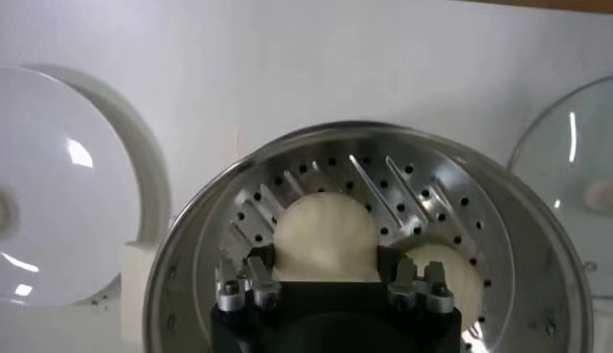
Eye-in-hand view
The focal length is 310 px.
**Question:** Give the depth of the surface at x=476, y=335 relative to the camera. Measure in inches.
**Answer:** approximately 10.9 inches

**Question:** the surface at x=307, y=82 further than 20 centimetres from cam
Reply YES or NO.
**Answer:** YES

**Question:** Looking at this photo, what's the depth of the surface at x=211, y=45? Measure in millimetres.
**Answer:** approximately 381 millimetres

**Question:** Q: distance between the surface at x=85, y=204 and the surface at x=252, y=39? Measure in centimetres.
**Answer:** approximately 31.6 centimetres

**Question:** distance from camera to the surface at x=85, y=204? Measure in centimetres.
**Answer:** approximately 42.6 centimetres

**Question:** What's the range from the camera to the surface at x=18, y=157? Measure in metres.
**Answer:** approximately 0.417 metres

